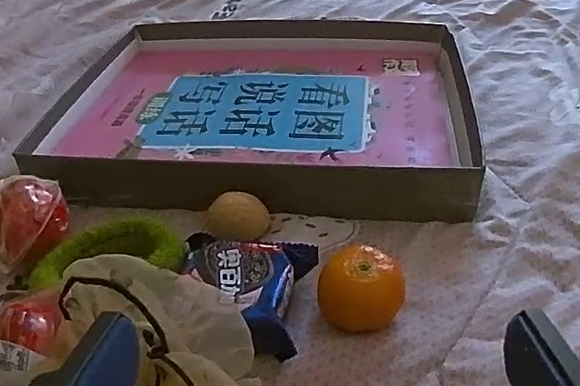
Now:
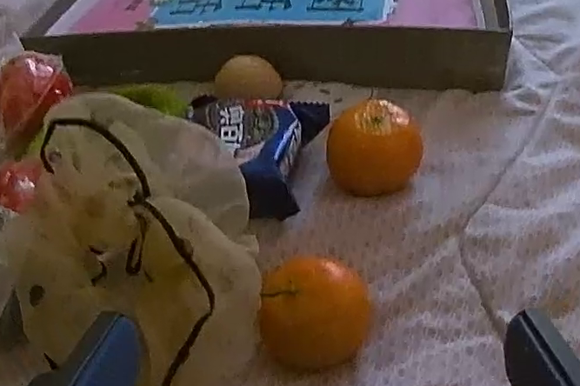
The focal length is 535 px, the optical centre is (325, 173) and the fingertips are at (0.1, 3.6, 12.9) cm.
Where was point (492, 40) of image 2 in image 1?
[466, 176]
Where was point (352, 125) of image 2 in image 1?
[342, 272]
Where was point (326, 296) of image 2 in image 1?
out of view
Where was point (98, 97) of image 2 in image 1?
[114, 255]
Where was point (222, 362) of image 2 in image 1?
out of view
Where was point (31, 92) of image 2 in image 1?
[33, 220]
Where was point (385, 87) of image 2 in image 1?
[366, 219]
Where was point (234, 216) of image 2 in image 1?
[239, 359]
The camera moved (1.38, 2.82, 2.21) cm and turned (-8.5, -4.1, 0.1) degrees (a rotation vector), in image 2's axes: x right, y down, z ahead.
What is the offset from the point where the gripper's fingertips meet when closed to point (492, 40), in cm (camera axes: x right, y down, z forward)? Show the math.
Match in image 1: (466, 176)
Lens distortion: too large to triangulate
Depth by eye ≈ 26.1 cm
Right of the camera ≈ 8.6 cm
Down from the camera ≈ -6.9 cm
Offset = (right, down, depth) - fingertips = (8.6, -6.9, 26.1) - (0.1, 3.6, 12.9) = (8.5, -10.5, 13.2) cm
Is that point where the fingertips would close? no
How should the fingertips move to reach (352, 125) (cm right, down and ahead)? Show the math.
Match in image 1: (342, 272)
Lens distortion: small
Corrected for the turn = (342, 272) rotated by (8.5, 4.1, -0.1) degrees = (380, 192)
Disparity in y = 192 - 125 = 67 px
Pixels from centre = 192 - 173 = 19 px
Depth = (focal length * move down - pixels from centre * move ahead) / disparity = (535 * 2.82 - 19 * 2.21) / 67 = (1508.7 - 41.99) / 67 = 1466.71 / 67 = 21.9 cm
Right of the camera = (x - centre x) * depth / focal length = (352 - 325) * 21.9 / 535 = 1.1 cm
Down from the camera = (y - centre y) * depth / focal length = (125 - 173) * 21.9 / 535 = -2.0 cm
Offset = (right, down, depth) - fingertips = (1.1, -2.0, 21.9) - (0.1, 3.6, 12.9) = (1.0, -5.6, 9.0) cm
Is that point where the fingertips would close? no
